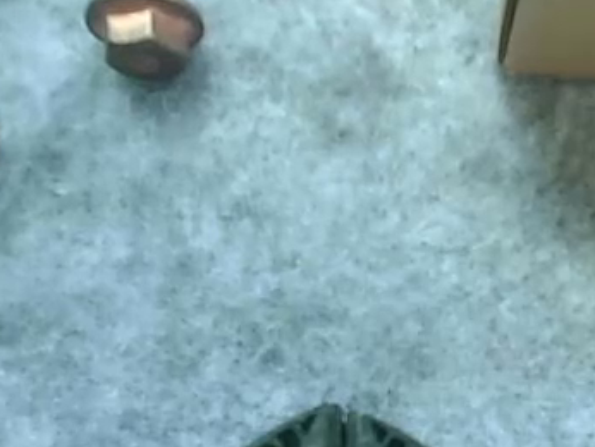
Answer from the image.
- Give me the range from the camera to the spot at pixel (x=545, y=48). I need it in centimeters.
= 13.0
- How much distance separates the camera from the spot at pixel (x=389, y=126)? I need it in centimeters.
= 14.4
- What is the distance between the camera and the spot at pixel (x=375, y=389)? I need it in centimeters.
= 13.4
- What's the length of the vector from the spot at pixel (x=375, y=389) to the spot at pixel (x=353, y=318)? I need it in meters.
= 0.013
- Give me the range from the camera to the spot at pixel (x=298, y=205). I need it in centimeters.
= 14.3
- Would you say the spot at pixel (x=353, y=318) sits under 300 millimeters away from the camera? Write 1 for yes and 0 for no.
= 1
